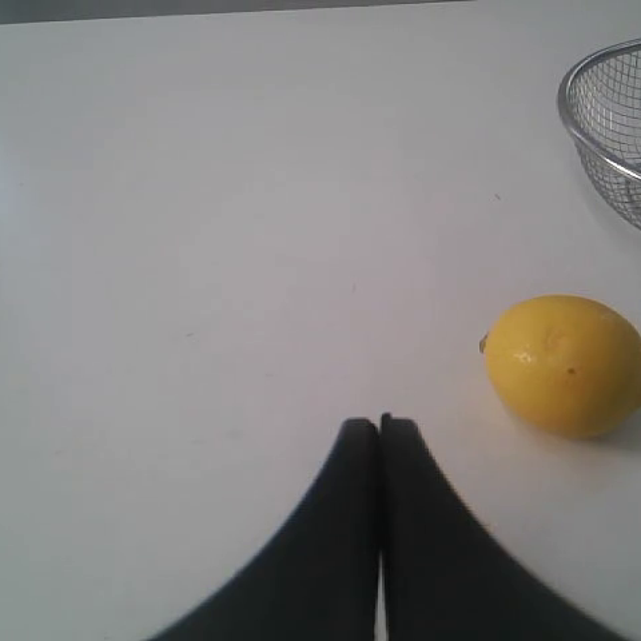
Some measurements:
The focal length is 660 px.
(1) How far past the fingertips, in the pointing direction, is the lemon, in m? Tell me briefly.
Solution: About 0.111 metres, forward only.
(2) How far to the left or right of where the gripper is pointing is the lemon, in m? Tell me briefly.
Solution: It comes to 0.069 metres right.
